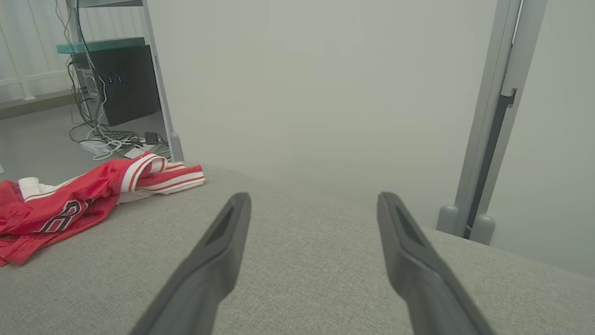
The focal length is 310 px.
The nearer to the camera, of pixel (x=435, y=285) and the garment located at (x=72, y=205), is pixel (x=435, y=285).
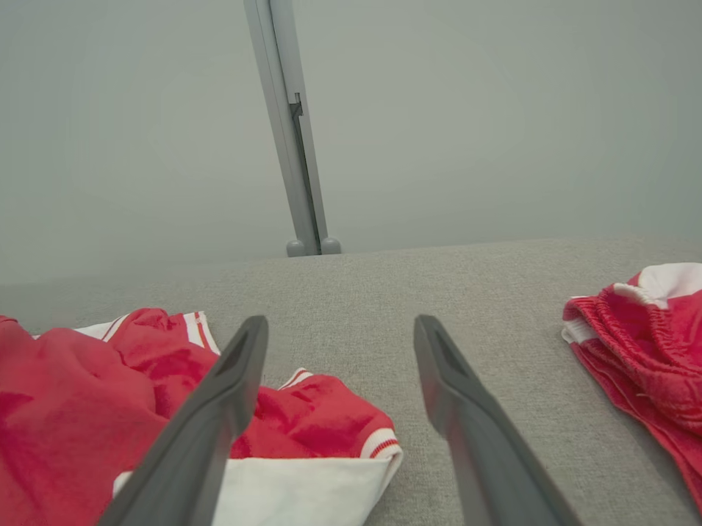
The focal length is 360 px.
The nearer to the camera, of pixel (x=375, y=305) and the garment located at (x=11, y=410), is the garment located at (x=11, y=410).
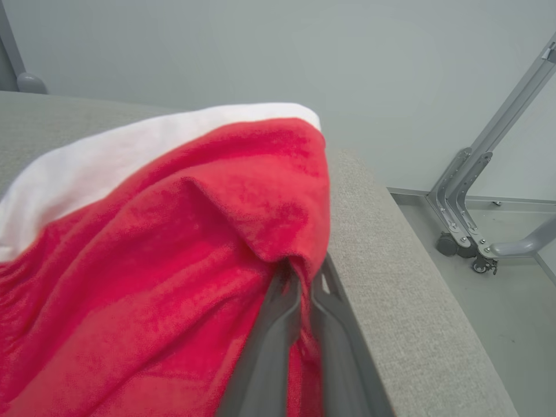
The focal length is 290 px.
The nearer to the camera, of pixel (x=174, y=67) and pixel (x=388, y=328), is pixel (x=388, y=328).
